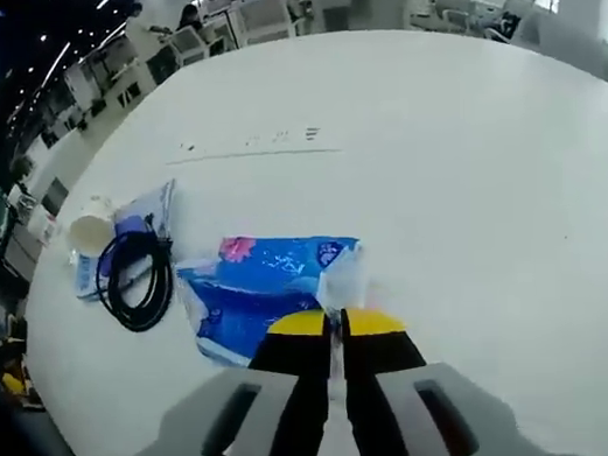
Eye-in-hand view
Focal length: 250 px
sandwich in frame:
no
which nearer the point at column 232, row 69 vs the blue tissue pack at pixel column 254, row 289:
the blue tissue pack at pixel column 254, row 289
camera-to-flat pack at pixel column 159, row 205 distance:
27 cm
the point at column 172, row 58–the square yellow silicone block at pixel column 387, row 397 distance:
no square yellow silicone block in view
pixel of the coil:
column 132, row 278
